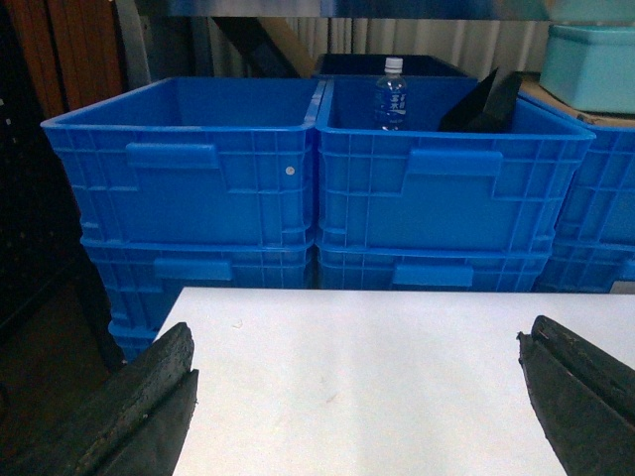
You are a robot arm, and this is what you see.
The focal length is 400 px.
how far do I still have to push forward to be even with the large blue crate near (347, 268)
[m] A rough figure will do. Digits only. 0.37
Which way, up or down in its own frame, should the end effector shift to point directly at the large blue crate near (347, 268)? down
